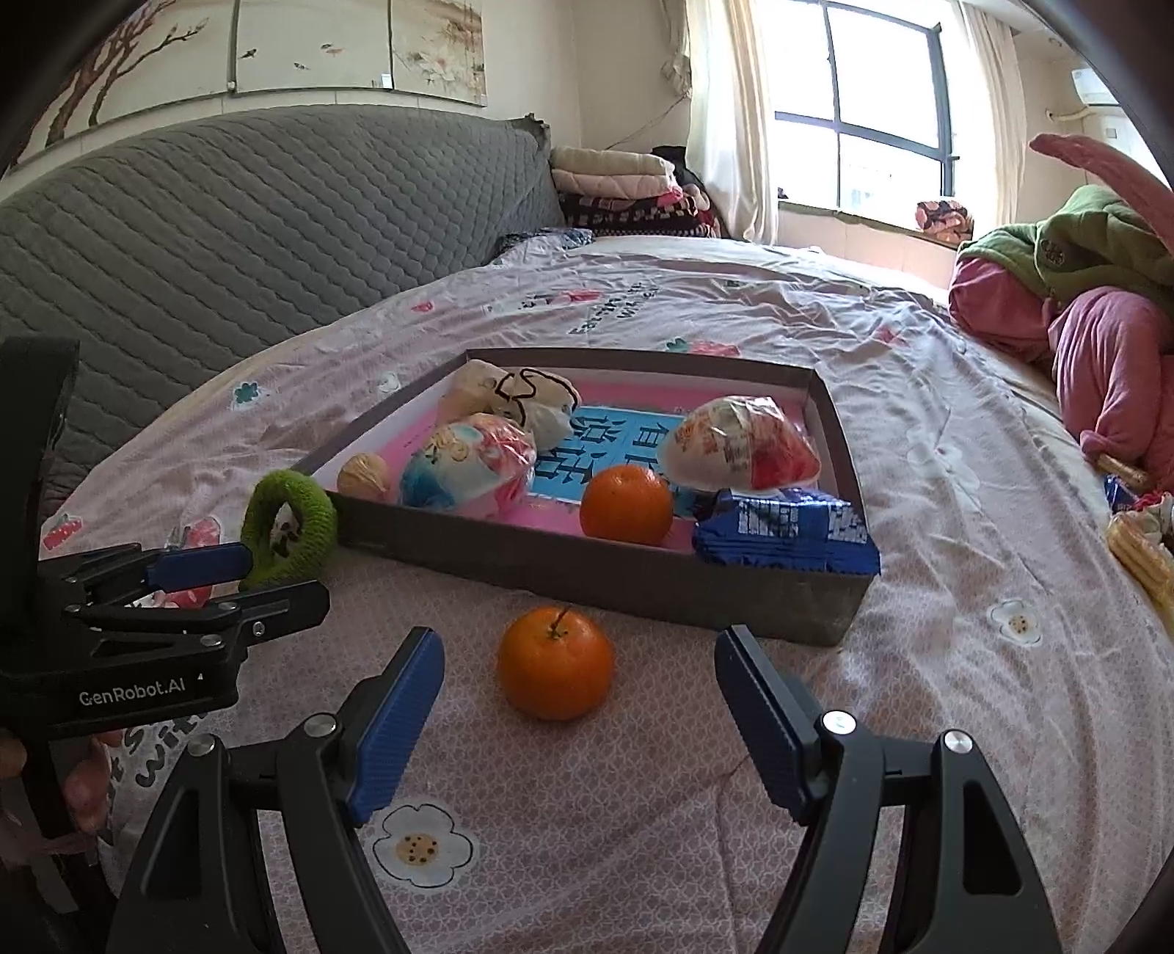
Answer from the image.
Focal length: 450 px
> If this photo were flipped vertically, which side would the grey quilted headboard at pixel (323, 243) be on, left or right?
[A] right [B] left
B
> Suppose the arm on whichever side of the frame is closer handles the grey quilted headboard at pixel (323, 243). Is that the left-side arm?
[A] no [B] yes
B
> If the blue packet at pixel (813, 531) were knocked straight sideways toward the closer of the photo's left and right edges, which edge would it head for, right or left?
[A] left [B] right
B
